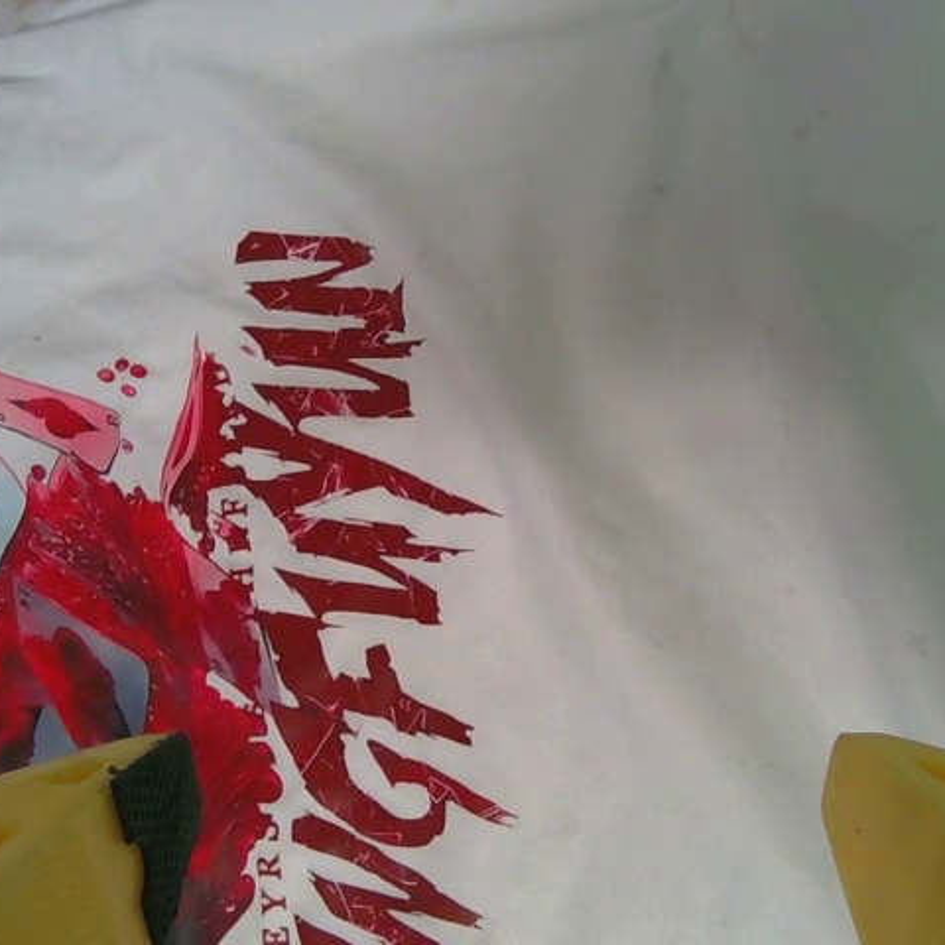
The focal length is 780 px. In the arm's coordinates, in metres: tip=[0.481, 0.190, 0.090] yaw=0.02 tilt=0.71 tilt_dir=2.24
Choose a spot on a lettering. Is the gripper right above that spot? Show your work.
Lettering: pixel (377, 595)
Spot straight below the gripper: (677, 680)
Gap right in the image ~ -0.076 m
Gap up in the image ~ 0.017 m
Image right, in the arm's axes = (cos(yaw), sin(yaw)) = (cos(0.02), sin(0.02)) = (1.000, 0.020)
Image up, in the arm's axes = (-sin(yaw), cos(yaw)) = (-0.020, 1.000)
Move = gap right * image right + gap up * image up = -0.076 * (1.000, 0.020) + 0.017 * (-0.020, 1.000) = (-0.076, 0.015) m
New position = tip + move = (0.481, 0.190) + (-0.076, 0.015) = (0.405, 0.205) m
Distance to move = sqrt((-0.076)**2 + 0.015**2) = 0.077 m
Lined up (within 0.02 m)? 0.077 >= 0.02, so no
